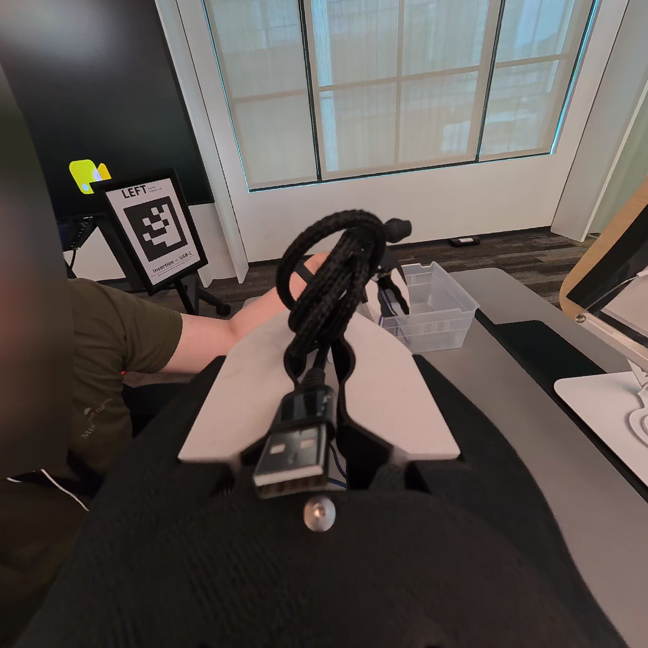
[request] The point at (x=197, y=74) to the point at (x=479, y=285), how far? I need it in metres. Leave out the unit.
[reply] 2.785
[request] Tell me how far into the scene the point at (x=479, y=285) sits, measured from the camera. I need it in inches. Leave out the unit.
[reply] 28.8
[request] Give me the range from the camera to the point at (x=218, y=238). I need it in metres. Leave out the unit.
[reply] 2.640
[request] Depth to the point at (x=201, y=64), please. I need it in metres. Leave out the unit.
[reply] 2.151
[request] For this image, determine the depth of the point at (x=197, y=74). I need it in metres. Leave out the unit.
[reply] 2.181
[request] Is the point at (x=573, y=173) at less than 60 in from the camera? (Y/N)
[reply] N
